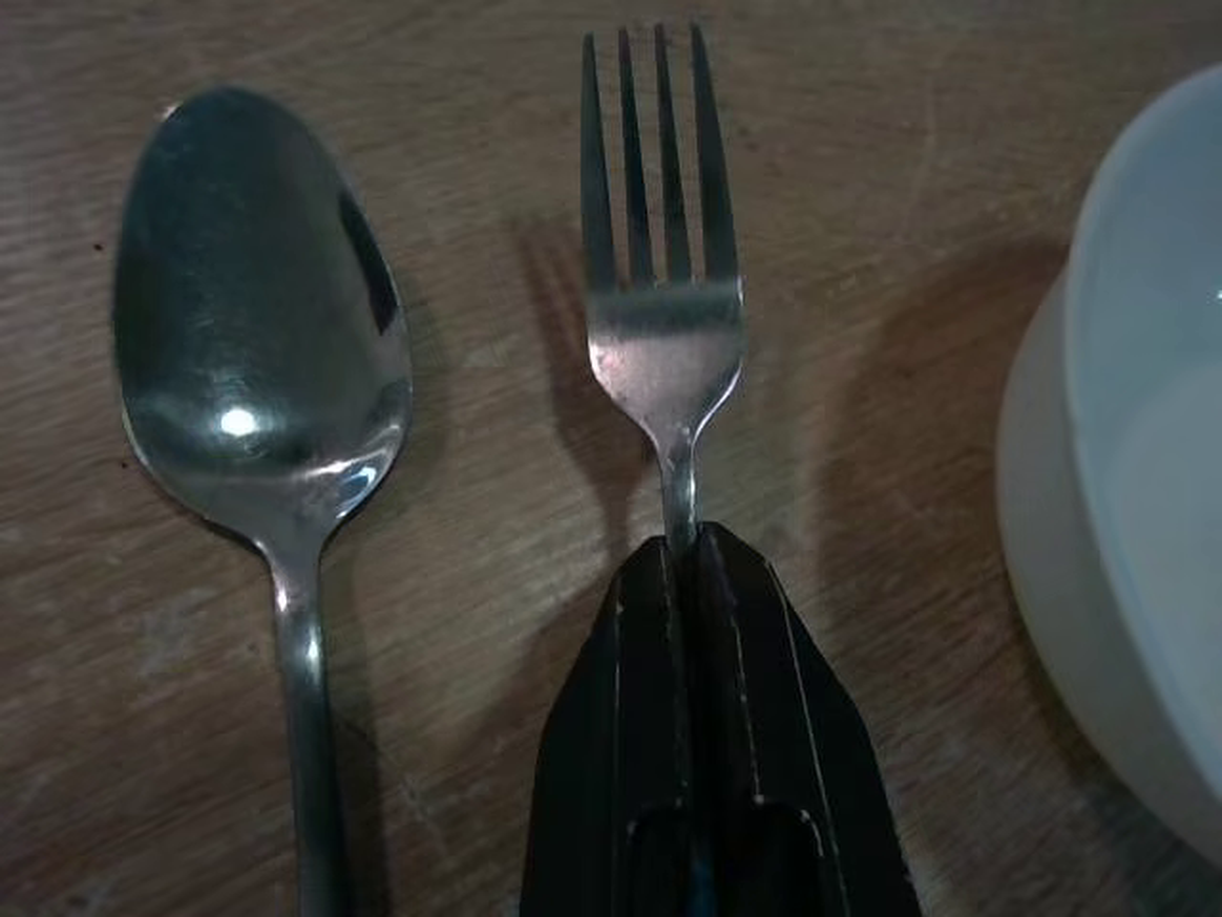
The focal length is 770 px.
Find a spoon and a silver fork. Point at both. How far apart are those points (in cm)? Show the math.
Spoon: pixel (260, 329), depth ≈ 10.8 cm
Silver fork: pixel (669, 339), depth ≈ 11.0 cm
Offset in the image plane ≈ 5.8 cm
Depth offset = 11.0 - 10.8 = 0.2 cm
Total distance = sqrt(offset in the image plane^2 + depth offset^2) = sqrt(5.8^2 + 0.2^2) = 5.8 cm
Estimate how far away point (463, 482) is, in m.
0.117
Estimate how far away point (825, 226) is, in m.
0.154
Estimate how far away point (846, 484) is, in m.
0.131
